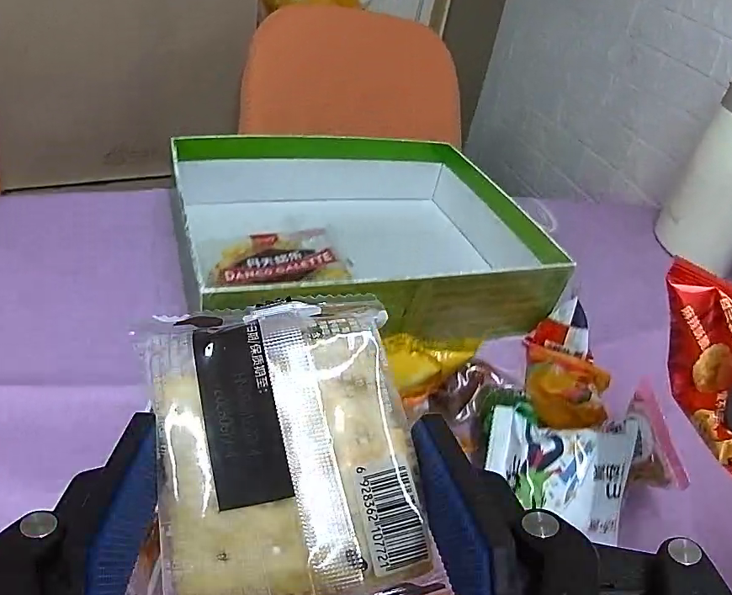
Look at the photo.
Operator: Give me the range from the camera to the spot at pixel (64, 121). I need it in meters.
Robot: Roughly 0.665 m from the viewpoint.
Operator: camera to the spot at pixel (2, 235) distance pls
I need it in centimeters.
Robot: The spot at pixel (2, 235) sits about 35.8 cm away.
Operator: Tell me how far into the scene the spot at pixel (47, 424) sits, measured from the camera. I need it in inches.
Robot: About 9.7 in from the camera.
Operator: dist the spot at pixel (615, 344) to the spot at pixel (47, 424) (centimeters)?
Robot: 44.5 cm
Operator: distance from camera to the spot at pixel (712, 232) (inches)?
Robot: About 21.9 in.
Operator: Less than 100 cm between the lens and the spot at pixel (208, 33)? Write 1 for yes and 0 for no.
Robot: 1
